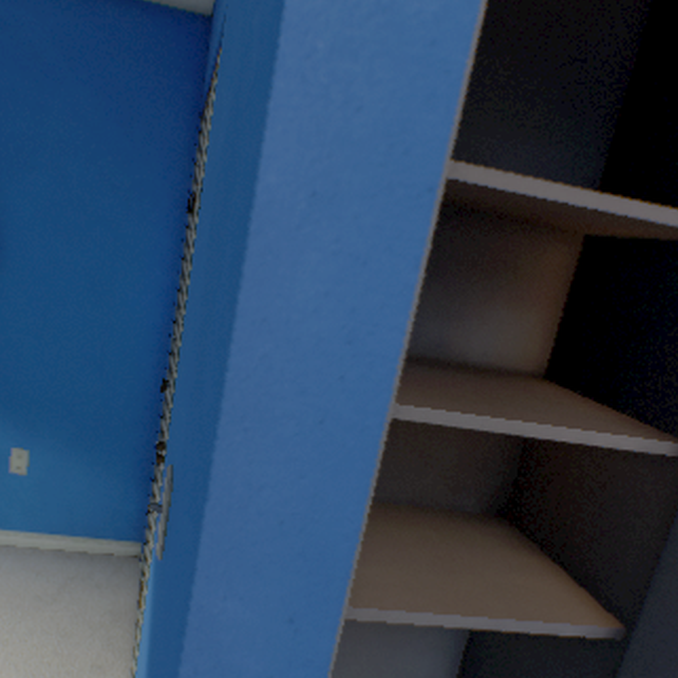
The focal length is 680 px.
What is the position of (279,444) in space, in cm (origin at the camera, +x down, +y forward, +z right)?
(8, 48, -4)

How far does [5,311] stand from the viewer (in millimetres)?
2955

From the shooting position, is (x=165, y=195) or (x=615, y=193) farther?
(x=165, y=195)

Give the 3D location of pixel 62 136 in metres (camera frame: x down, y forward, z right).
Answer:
(-0.84, 2.91, -1.18)

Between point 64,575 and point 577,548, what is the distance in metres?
2.57

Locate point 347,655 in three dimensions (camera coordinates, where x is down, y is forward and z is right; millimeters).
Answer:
(708, 1431, 17)

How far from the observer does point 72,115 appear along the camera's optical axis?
290cm

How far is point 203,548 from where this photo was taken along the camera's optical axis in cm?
48

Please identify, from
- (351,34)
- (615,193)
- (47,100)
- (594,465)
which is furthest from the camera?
(47,100)

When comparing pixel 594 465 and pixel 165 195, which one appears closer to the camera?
pixel 594 465

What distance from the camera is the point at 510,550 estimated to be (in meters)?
1.27

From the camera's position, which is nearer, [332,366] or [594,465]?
[332,366]

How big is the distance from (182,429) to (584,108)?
94cm

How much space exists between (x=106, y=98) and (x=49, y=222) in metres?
0.57

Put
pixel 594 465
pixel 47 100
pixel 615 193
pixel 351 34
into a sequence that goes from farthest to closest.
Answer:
pixel 47 100 → pixel 615 193 → pixel 594 465 → pixel 351 34

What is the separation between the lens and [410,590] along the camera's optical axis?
1.03 metres

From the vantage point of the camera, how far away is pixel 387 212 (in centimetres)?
47

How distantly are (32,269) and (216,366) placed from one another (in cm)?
274

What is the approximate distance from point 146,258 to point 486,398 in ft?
7.62

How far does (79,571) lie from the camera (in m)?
3.03

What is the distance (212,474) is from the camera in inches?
18.5

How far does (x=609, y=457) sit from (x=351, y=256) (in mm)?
877

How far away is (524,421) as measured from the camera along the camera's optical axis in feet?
3.11
